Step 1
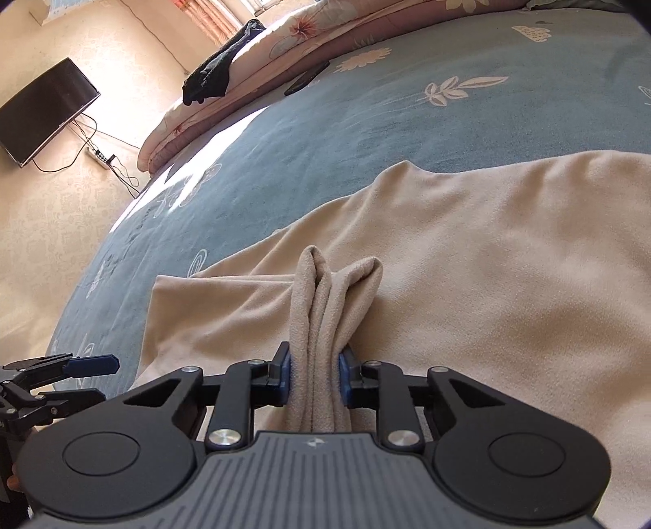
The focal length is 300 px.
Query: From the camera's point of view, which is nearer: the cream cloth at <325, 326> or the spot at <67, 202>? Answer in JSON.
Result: {"value": "cream cloth at <325, 326>"}
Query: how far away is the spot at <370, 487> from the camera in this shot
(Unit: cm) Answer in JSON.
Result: {"value_cm": 4.4}
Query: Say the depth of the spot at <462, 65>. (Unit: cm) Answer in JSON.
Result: {"value_cm": 31.6}
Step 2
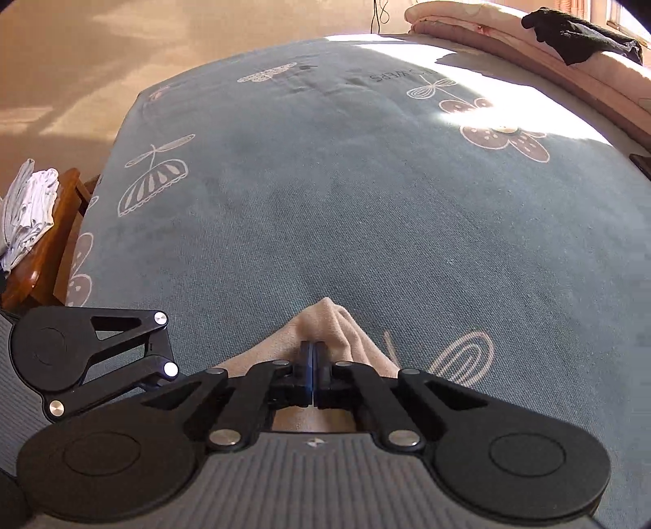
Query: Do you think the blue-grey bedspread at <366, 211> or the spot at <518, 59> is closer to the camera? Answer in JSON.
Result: {"value": "blue-grey bedspread at <366, 211>"}
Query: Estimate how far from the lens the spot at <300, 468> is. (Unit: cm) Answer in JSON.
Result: {"value_cm": 4.7}
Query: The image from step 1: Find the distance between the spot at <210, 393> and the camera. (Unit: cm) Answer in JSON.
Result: {"value_cm": 8.4}
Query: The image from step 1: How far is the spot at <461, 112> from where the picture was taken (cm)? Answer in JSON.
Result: {"value_cm": 25.5}
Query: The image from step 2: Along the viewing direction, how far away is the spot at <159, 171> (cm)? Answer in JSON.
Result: {"value_cm": 33.5}
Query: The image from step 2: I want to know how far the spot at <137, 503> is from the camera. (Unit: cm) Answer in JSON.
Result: {"value_cm": 3.2}
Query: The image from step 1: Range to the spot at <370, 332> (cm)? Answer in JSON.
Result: {"value_cm": 16.8}
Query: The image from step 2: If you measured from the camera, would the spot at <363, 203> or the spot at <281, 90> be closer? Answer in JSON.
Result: {"value": "spot at <363, 203>"}
